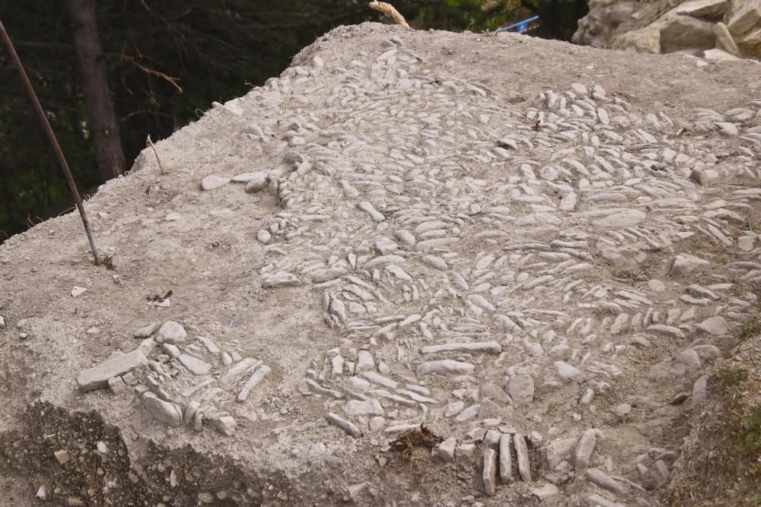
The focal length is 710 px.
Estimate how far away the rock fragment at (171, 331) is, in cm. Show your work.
Opposite edges: (156, 335), (187, 335)
Physical span ≈ 17.0 cm
Apparent span = 187 − 156 = 31 px
Distance from the camera = focal length × physical span ÷ apparent span = 710 × 17.0 ÷ 31 = 389.4 cm
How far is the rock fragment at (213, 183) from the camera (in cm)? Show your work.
Opposite edges: (200, 186), (230, 179)
Physical span ≈ 23.6 cm
Apparent span = √((230 − 200)² + (186 − 179)²) = 31 px
Distance from the camera = focal length × physical span ÷ apparent span = 710 × 23.6 ÷ 31 = 540.5 cm
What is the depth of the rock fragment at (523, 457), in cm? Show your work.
Opposite edges: (518, 433), (527, 482)
Physical span ≈ 21.0 cm
Apparent span = √((527 − 518)² + (482 − 433)²) = 50 px
Distance from the camera = focal length × physical span ÷ apparent span = 710 × 21.0 ÷ 50 = 298.2 cm
